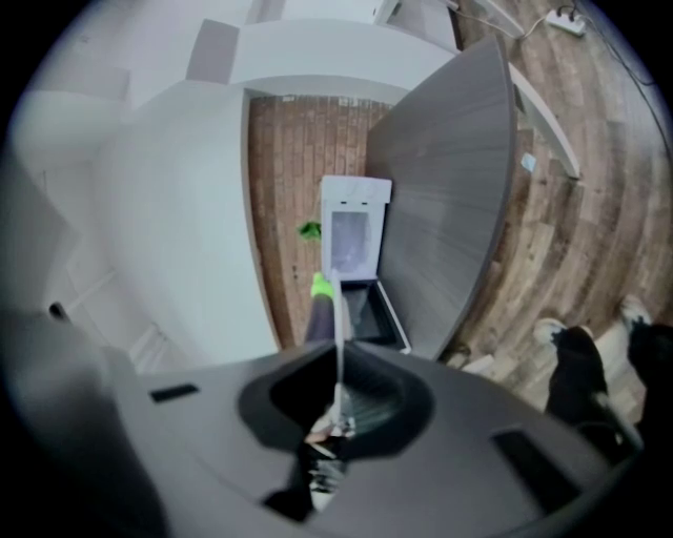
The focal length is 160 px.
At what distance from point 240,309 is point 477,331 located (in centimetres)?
162.8

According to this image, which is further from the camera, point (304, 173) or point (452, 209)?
point (304, 173)

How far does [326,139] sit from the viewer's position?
0.724 m

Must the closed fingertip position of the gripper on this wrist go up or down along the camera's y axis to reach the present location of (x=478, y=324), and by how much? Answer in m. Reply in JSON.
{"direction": "down", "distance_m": 0.318}

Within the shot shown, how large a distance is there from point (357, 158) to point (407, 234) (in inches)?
24.47

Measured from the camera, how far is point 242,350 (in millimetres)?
1220

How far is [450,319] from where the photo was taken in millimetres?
284

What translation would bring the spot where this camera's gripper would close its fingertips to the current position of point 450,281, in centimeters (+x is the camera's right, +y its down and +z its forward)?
(23.7, -2.3, 18.3)

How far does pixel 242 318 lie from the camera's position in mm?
1048

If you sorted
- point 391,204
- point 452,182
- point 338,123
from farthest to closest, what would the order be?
point 338,123, point 391,204, point 452,182

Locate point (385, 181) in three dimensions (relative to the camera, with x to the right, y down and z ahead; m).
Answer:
(0.158, -0.296, 0.498)

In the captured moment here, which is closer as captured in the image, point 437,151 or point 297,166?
point 437,151

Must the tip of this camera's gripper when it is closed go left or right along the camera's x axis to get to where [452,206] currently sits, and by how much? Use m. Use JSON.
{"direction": "right", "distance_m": 0.235}

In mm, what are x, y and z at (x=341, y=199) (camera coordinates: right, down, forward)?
(5, -229, 510)

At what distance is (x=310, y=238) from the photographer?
2.206 feet

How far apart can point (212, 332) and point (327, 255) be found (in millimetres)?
1307

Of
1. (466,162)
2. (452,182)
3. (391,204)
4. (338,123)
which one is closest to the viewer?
(466,162)

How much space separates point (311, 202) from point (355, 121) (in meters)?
0.528

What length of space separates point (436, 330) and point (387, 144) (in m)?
0.660

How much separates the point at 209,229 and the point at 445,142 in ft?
3.566

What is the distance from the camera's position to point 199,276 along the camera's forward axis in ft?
2.832

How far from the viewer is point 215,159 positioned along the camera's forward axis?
0.587 metres

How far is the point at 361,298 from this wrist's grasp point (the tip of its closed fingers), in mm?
519

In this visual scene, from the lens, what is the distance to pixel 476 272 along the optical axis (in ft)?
0.735

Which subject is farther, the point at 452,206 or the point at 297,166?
the point at 297,166

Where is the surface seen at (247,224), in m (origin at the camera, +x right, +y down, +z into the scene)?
(-0.499, -0.231, 0.774)

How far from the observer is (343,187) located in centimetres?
48.8
